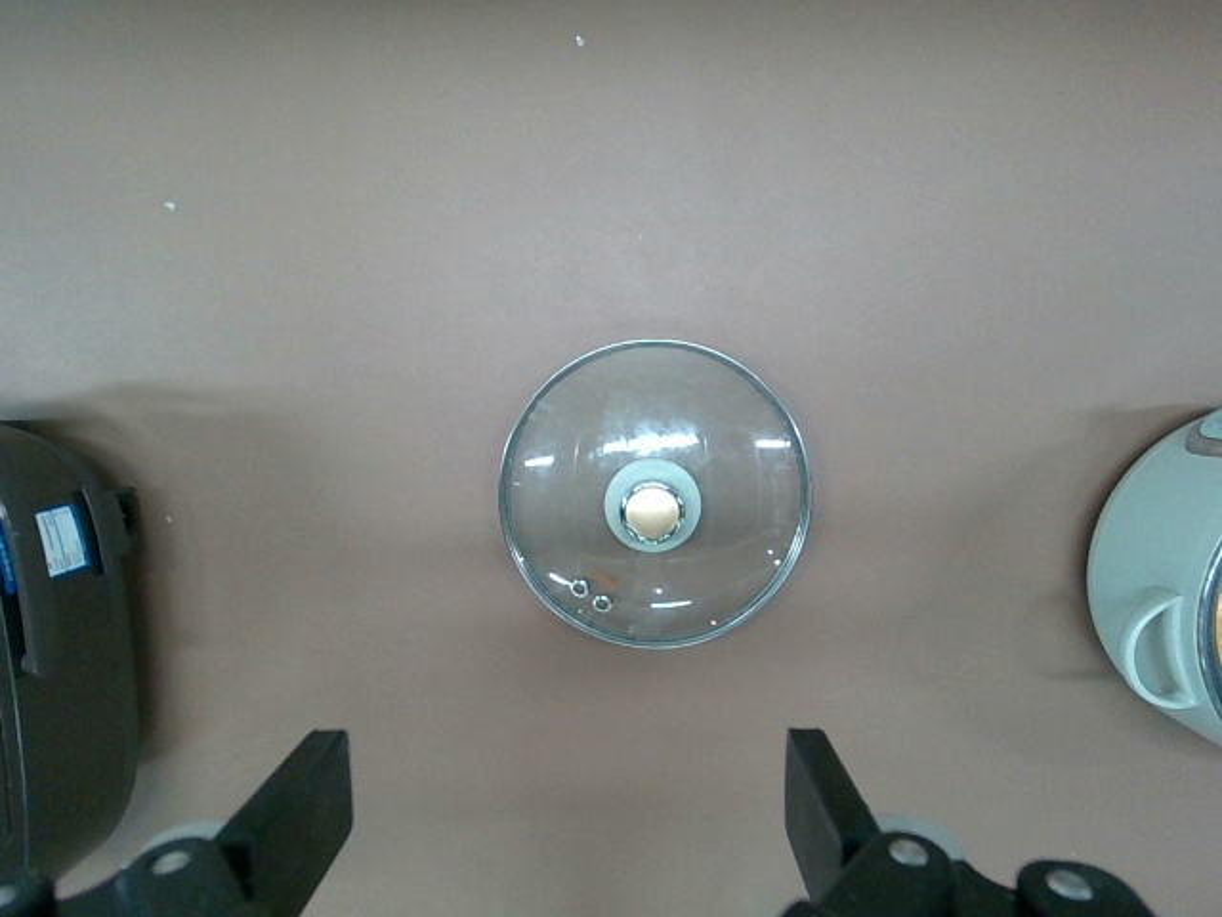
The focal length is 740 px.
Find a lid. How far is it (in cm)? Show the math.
Position in the image: (655, 476)
Edges: (501, 493), (810, 493)
Span in the image = 810 - 501 = 309 px
True span ≈ 24.0 cm
Distance = focal length · true span / span in the image = 740 · 24.0 / 309 = 57.5 cm
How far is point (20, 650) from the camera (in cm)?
46.7
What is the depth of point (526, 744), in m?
0.61
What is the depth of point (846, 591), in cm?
58.5
